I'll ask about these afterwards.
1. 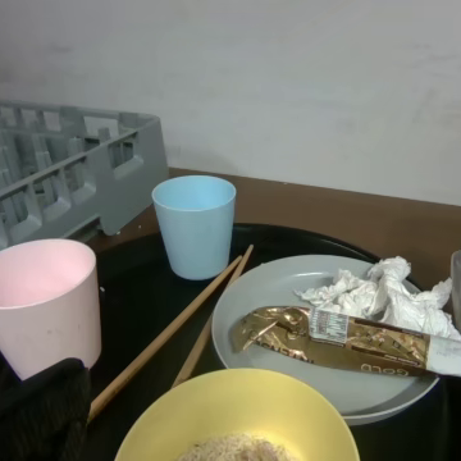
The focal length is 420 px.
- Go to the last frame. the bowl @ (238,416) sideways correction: Left by 0.03 m.
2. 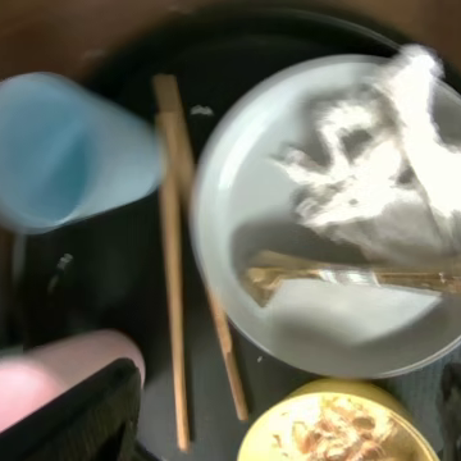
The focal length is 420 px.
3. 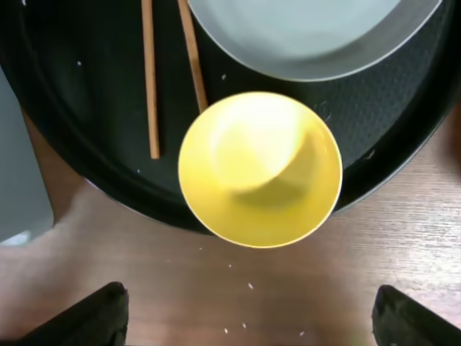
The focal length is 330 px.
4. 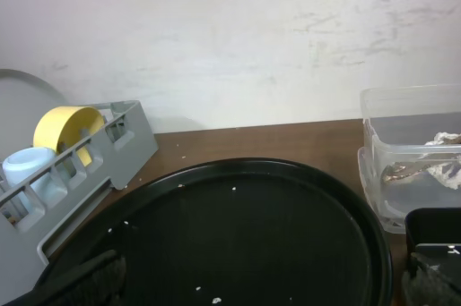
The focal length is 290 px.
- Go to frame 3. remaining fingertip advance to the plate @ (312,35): 0.19 m.
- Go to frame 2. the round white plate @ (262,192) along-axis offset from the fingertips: 0.19 m.
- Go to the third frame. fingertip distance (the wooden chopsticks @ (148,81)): 0.22 m.
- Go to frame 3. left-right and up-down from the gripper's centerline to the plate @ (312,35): Right by 0.05 m, up by 0.07 m.
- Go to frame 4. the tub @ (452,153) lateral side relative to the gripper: Right.
